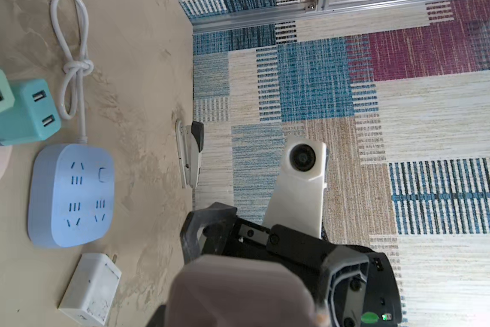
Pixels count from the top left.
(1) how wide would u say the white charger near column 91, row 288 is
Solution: About 55 mm
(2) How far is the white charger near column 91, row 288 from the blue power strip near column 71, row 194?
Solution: About 103 mm
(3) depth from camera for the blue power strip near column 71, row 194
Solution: About 293 mm
